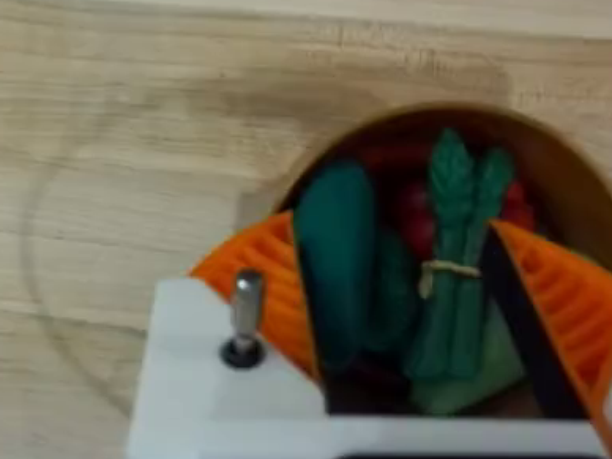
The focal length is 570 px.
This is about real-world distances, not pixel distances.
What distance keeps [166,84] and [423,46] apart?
14.3 cm

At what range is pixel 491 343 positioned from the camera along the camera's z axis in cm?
23.5

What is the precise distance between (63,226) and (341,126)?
169mm

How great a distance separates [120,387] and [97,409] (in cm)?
2.0

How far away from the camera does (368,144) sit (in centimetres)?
24.7

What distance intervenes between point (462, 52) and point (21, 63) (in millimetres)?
249

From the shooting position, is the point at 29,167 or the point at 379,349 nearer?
the point at 379,349

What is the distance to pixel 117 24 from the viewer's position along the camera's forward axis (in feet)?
1.040

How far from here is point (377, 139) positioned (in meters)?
0.247

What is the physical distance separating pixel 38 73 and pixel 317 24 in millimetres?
163

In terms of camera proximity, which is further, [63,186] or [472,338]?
[63,186]

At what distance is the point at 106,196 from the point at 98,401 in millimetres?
119

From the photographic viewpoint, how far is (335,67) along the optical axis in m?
0.315

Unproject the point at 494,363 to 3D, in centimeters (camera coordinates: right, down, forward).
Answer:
(7.3, 5.2, 23.5)

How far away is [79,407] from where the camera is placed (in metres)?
0.327

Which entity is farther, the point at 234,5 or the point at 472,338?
the point at 234,5

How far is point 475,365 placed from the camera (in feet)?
0.748

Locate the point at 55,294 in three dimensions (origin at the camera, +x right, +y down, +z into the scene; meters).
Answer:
(-0.146, 0.038, 0.325)

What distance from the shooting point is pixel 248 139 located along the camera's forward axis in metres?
0.318

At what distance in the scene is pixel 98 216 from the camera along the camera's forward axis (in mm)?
322

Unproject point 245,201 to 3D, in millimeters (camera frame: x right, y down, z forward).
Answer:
(-34, -16, 319)
